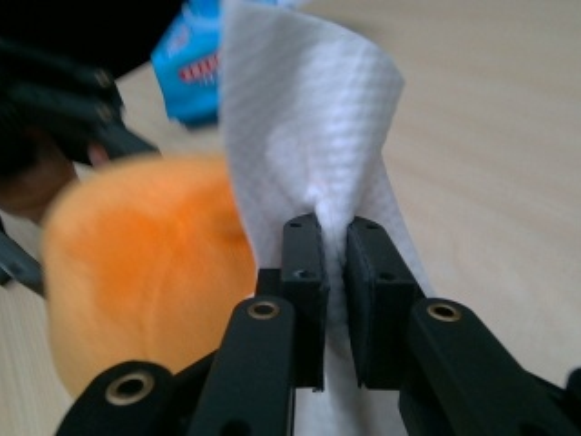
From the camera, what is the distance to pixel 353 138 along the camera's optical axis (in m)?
0.10

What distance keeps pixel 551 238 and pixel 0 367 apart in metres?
0.31

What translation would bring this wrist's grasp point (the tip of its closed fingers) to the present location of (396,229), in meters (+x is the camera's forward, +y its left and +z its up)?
(0.017, -0.026, 0.005)

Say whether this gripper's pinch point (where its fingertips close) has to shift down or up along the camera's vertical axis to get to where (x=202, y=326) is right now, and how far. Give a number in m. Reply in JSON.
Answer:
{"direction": "down", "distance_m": 0.020}

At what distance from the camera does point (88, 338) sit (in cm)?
10.9

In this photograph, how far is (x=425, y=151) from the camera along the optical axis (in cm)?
26.4

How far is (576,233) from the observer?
19.4 cm

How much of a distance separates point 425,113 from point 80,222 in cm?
25.1

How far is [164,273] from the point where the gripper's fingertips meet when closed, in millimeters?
48

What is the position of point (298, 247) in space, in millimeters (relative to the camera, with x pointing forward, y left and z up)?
(87, -2, -7)

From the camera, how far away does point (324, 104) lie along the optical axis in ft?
0.33

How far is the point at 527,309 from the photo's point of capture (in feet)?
0.57

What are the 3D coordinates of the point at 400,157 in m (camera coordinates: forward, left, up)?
(0.266, -0.074, 0.041)

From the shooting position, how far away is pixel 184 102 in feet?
1.11

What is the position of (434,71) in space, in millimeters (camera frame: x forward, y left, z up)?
(328, -120, 122)

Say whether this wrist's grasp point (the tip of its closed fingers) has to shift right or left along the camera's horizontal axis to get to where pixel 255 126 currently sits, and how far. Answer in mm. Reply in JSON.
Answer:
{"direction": "left", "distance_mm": 18}

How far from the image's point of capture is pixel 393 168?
26.1 cm

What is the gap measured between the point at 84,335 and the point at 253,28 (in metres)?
0.10

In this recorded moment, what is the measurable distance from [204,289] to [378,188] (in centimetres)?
6.6

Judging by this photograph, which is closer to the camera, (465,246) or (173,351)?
(173,351)

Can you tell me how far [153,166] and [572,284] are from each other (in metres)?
0.18

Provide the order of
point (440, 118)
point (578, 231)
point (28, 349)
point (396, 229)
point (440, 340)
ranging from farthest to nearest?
point (440, 118) > point (28, 349) > point (578, 231) > point (396, 229) > point (440, 340)

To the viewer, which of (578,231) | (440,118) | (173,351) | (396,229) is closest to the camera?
(173,351)

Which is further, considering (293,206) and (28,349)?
(28,349)

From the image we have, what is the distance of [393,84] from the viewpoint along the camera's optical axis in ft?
0.35

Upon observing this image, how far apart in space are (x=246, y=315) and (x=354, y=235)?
0.04 metres
